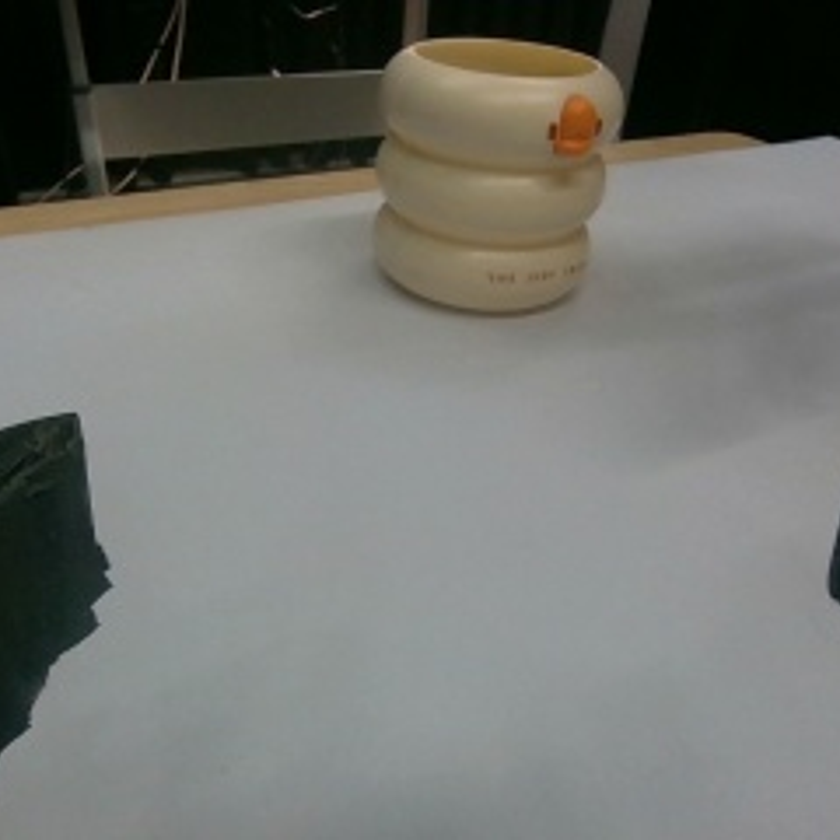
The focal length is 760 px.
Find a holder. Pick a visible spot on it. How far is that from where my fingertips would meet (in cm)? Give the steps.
Where the fingertips would meet: pixel (456, 470), depth ≈ 11.4 cm
Holder: pixel (495, 169), depth ≈ 30.2 cm
Ahead = object depth − fingertip depth = 30.2 − 11.4 = 18.8 cm
Right of the fingertips ≈ 3.1 cm
Down from the fingertips ≈ -10.7 cm
Straight-line distance = √(ahead² + right² + down²) = √(18.8² + 3.1² + (-10.7)²) = 21.9 cm
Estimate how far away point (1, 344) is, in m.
0.299
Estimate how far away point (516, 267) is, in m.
0.324
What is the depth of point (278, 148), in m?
1.879
